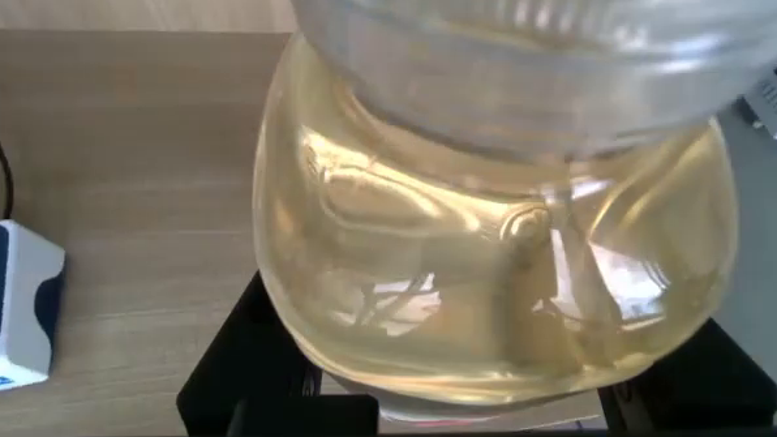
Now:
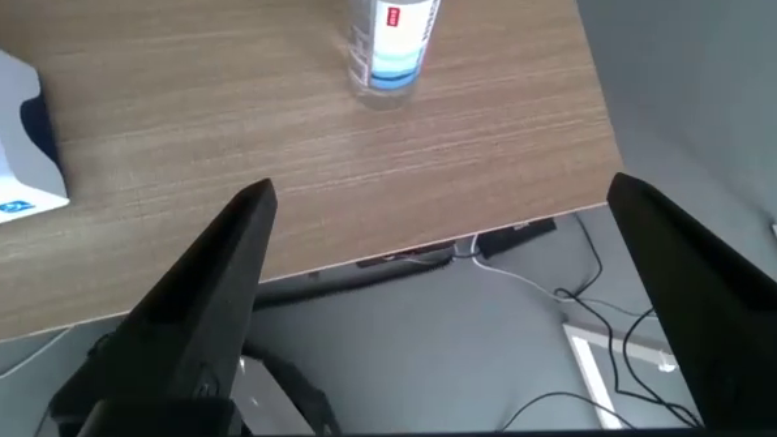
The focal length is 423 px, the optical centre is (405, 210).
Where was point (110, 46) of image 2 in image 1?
[135, 235]
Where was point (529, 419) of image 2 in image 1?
out of view
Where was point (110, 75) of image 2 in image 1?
[127, 259]
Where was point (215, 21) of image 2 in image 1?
[230, 222]
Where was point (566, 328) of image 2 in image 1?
out of view
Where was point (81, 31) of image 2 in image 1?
[115, 221]
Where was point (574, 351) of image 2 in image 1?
out of view
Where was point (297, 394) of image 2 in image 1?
out of view
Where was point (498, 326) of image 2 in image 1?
out of view
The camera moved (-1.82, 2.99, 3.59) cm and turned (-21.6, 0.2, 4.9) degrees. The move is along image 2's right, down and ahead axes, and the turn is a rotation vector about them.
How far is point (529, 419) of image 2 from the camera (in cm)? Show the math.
Same point in image 1: out of view, so can't triangulate
Depth ≈ 101.8 cm
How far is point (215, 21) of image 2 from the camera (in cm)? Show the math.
Same point in image 1: (230, 222)
Lens distortion: small
With the camera's turn undone = (230, 222) rotated by (21.6, -0.2, -4.9) degrees = (213, 73)
Parallax in y = 73 − 21 = 52 px
Pixels from centre = 73 − 210 = -137 px
Depth = (focal length × move down − pixels from centre × move ahead) / parallax = (423 × 2.99 − (-137) × 3.59) / 52 = (1264.77 − (-491.83)) / 52 = 1756.6 / 52 = 33.8 cm
